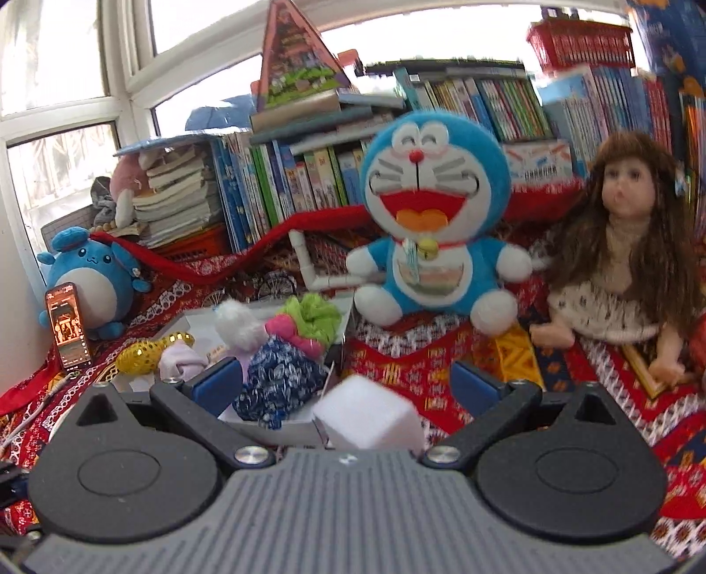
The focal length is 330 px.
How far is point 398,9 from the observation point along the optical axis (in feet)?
1.637

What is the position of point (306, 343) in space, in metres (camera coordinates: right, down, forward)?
(-0.045, 0.065, 0.344)

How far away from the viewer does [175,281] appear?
2.018 feet

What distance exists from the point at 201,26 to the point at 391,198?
0.811 meters

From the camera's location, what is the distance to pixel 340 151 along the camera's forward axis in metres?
0.525

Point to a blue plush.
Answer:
(93, 274)

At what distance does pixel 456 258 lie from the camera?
343mm

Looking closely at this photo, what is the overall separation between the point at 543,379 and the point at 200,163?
0.610 metres

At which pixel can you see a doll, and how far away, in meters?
(618, 247), 0.257 meters

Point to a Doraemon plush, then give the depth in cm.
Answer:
[433,221], 32.7 cm

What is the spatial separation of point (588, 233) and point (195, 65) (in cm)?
88.2

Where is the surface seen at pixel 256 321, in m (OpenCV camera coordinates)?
(-0.103, 0.043, 0.351)

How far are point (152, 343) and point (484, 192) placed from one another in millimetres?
418

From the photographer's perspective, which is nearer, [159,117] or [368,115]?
[368,115]

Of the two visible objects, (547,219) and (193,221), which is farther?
(193,221)

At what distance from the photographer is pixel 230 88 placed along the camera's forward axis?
0.678 meters

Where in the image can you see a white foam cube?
(366, 420)

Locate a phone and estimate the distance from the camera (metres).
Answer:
[69, 327], 0.444 metres

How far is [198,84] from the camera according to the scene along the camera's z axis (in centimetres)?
68.7

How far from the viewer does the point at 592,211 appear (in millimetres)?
286

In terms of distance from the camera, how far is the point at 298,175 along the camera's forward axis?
532 mm

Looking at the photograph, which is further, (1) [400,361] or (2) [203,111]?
(2) [203,111]
